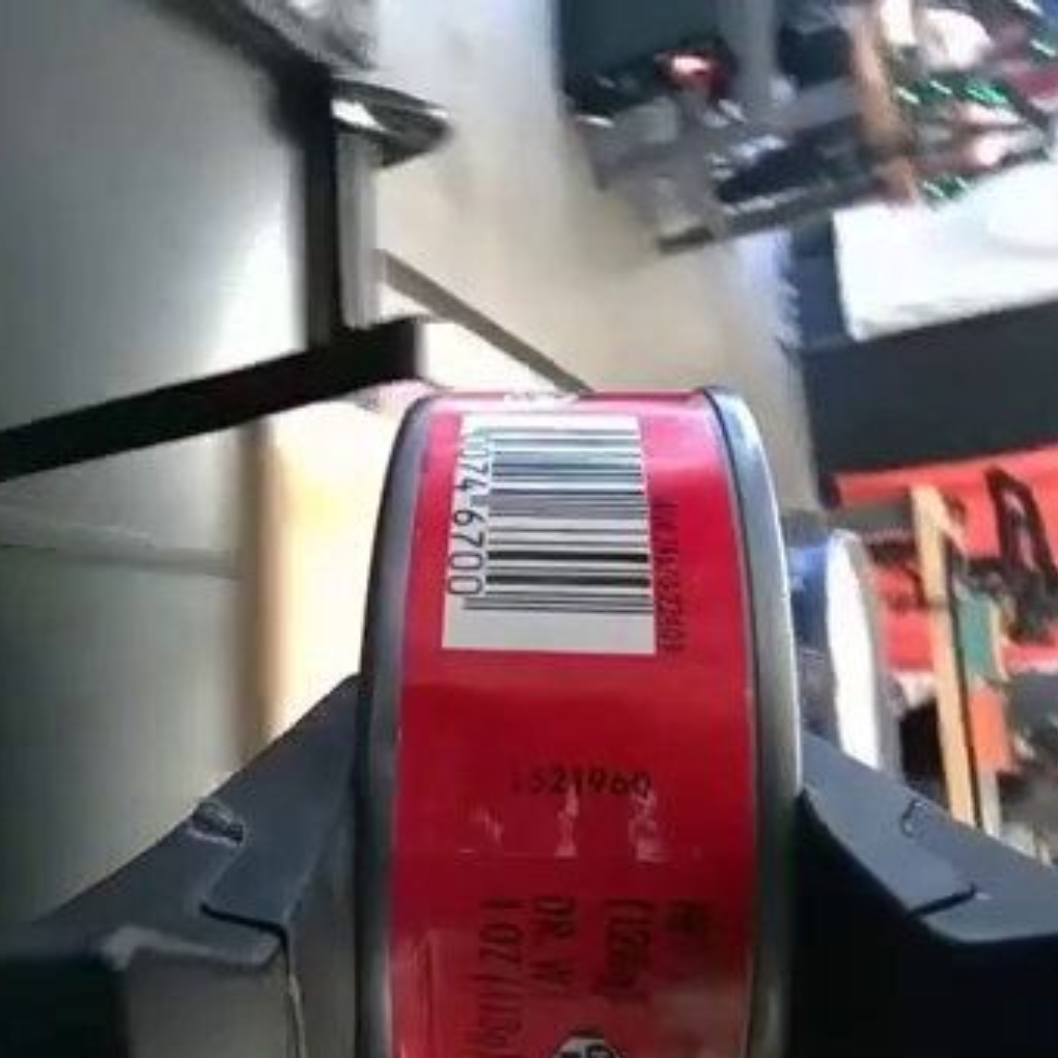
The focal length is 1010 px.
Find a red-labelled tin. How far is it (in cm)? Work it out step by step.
Position in the image: (583, 751)
Edge pixels: (365, 756), (795, 756)
Size in pixels = 795 - 365 = 430 px
Real size ~ 3.3 cm
Depth = focal length * real size / size in pixels = 1010 * 3.3 / 430 = 7.8 cm
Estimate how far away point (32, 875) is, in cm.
29.4
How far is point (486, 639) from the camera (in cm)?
8.1
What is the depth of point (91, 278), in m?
0.331
